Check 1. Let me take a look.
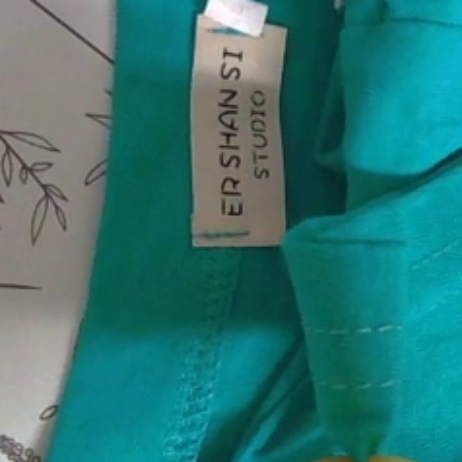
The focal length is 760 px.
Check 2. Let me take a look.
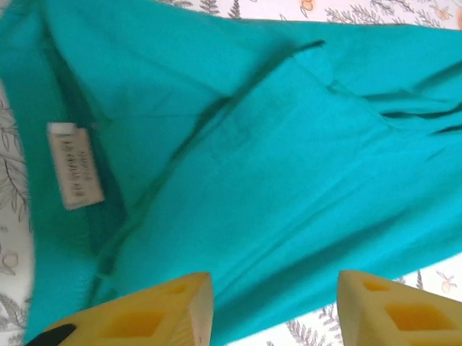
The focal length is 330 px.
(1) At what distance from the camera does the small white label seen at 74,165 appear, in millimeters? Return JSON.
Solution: {"result_mm": 156}
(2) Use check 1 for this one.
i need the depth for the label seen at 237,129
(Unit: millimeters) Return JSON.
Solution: {"result_mm": 131}
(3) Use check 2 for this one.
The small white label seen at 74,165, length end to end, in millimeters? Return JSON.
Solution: {"result_mm": 42}
